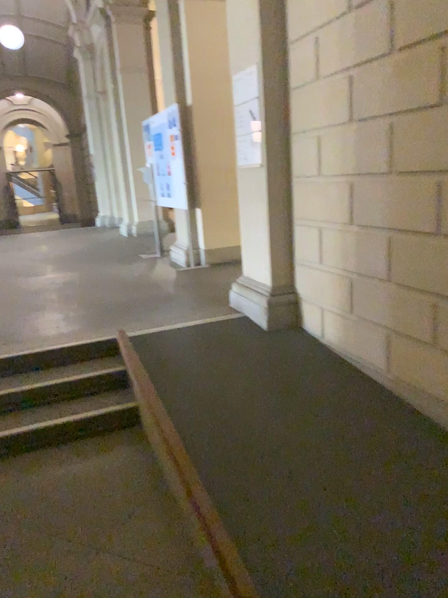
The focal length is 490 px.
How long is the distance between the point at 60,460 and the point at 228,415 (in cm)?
103

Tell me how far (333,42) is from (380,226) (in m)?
1.12

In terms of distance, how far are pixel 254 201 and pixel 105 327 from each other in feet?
5.13

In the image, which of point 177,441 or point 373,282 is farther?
point 373,282

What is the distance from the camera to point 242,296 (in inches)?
163

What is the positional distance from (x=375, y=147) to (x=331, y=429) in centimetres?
150

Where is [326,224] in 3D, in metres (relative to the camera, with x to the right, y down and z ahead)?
(0.68, -0.45, 3.24)

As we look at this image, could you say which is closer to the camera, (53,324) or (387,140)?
(387,140)

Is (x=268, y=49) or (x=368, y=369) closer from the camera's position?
(x=368, y=369)

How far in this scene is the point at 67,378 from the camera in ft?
11.0

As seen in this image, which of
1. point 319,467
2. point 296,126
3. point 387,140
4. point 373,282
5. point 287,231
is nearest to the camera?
point 319,467

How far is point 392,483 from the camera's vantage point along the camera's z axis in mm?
2072

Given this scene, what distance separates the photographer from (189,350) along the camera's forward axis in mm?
3400

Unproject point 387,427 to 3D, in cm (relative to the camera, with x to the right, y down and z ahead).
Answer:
(81, 67, 245)

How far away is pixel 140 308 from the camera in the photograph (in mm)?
4438

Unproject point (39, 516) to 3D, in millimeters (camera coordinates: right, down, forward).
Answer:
(-874, 1066, 2361)

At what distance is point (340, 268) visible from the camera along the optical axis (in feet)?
10.4

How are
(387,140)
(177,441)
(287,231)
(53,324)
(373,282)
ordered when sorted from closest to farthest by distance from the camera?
(177,441)
(387,140)
(373,282)
(287,231)
(53,324)

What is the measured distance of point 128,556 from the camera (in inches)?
81.5

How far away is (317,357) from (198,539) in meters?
1.48

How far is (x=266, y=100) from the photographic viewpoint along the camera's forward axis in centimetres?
346

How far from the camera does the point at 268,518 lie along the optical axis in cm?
191

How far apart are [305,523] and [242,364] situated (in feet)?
4.50
